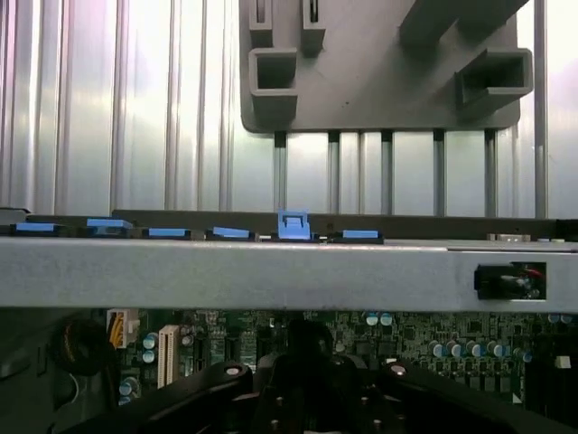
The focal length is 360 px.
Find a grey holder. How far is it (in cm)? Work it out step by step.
Pixel: (344, 65)
Edge pixels: (240, 66), (531, 66)
Size in pixels = 531 - 240 = 291 px
Real size ≈ 19.6 cm
Depth = focal length × real size / size in pixels = 360 × 19.6 / 291 = 24.2 cm
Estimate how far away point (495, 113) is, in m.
0.264
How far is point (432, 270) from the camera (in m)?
0.092
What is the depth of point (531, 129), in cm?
27.2
